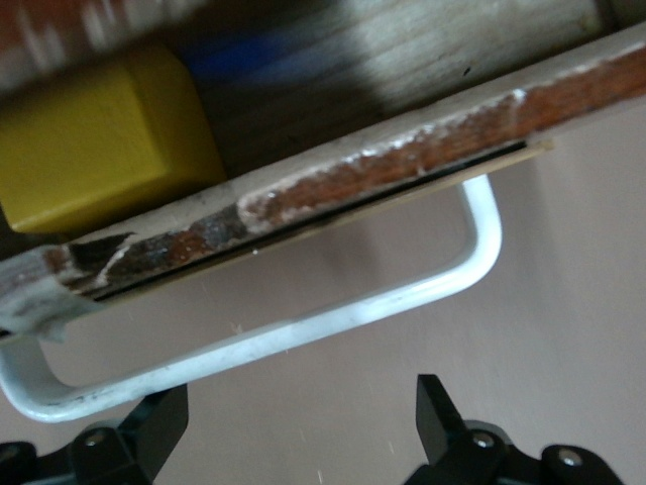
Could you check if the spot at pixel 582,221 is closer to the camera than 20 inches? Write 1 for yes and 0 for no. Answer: 1
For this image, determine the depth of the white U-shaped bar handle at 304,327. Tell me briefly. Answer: Looks like 5.5 inches.
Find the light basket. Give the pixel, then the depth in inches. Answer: No light basket in view, so I can't say.
